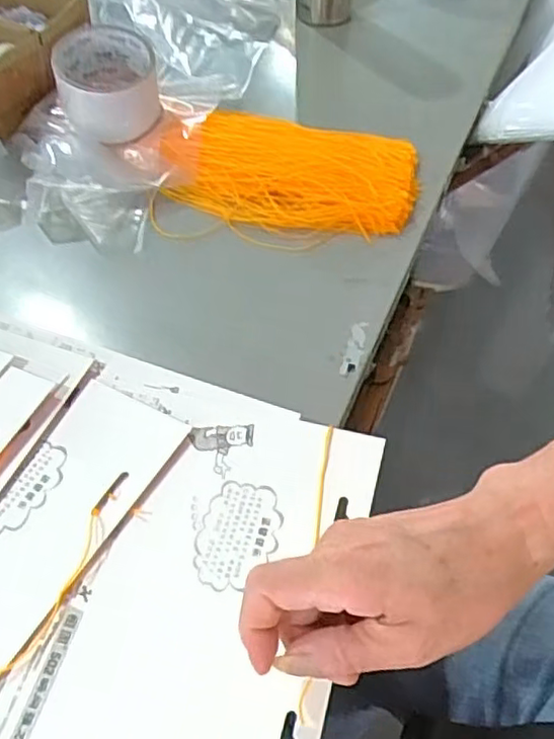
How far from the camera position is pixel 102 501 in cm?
37.4

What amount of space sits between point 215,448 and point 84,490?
0.078 metres

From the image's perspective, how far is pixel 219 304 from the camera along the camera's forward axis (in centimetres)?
50.2

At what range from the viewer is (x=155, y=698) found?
31.6cm

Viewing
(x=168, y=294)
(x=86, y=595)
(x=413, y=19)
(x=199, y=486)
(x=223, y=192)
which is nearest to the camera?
(x=86, y=595)

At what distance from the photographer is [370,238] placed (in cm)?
55.1

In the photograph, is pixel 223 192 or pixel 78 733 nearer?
pixel 78 733

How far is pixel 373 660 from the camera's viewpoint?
0.908ft

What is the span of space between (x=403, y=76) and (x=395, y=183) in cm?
24.7

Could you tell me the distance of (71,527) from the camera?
364 millimetres

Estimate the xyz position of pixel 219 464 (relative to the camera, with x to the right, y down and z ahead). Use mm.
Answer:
(-34, 56, 392)

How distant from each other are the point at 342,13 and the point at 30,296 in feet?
1.621

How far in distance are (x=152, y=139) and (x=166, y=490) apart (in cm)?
34.1

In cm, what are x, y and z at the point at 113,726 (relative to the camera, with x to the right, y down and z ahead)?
(-7.8, 16.9, 30.8)

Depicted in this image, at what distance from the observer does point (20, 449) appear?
391 mm

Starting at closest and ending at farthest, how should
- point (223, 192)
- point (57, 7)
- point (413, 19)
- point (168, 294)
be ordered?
point (168, 294)
point (223, 192)
point (57, 7)
point (413, 19)

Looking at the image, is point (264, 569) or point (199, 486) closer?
point (264, 569)

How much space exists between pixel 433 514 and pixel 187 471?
0.504 ft

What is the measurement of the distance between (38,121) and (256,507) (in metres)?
0.424

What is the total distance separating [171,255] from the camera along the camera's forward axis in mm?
538

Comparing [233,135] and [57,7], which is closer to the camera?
[233,135]

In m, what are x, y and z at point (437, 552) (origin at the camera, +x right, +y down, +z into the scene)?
(0.068, 0.077, 0.277)

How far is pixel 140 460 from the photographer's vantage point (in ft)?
1.277
